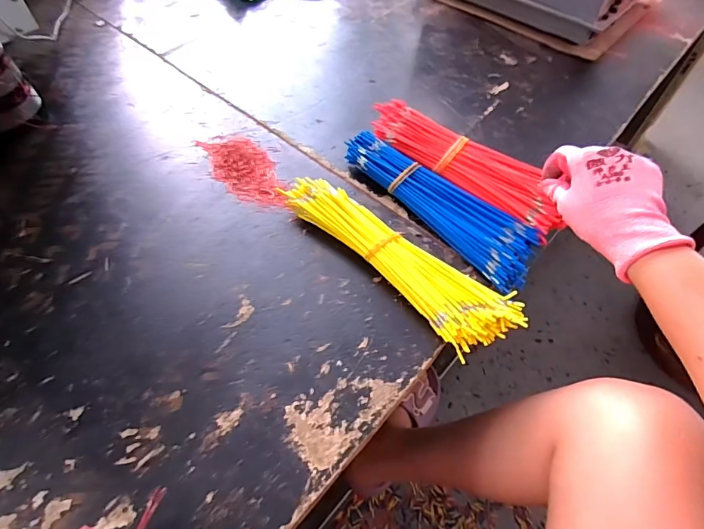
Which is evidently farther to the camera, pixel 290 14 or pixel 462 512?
pixel 462 512

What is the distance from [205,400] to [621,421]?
35.1 centimetres

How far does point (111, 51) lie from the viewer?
0.653 metres

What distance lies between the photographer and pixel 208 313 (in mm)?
417

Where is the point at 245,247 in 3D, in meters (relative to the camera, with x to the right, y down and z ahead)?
(-0.114, -0.018, 0.456)

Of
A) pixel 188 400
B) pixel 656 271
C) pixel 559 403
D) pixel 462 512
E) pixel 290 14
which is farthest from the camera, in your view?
pixel 462 512

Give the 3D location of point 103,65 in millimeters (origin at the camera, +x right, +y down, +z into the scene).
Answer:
(-370, -297, 638)

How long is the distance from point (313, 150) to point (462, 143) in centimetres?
18.0

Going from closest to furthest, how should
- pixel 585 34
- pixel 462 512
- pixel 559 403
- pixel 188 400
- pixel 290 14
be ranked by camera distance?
pixel 188 400 < pixel 559 403 < pixel 585 34 < pixel 290 14 < pixel 462 512

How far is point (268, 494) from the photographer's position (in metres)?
0.324

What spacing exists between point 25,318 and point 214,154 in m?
0.264

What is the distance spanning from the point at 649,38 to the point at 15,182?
3.200ft

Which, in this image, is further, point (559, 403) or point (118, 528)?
point (559, 403)

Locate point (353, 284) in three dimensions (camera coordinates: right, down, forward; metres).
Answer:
(0.002, 0.020, 0.431)

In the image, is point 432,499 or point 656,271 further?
point 432,499

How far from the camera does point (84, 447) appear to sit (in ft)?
1.132

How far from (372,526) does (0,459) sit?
64.7 centimetres

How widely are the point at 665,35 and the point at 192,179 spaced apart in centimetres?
78.6

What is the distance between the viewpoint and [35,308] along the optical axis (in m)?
0.420

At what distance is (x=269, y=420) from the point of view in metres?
0.354

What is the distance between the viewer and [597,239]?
349 millimetres

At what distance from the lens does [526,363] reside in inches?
38.62

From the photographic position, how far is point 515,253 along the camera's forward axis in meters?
0.434
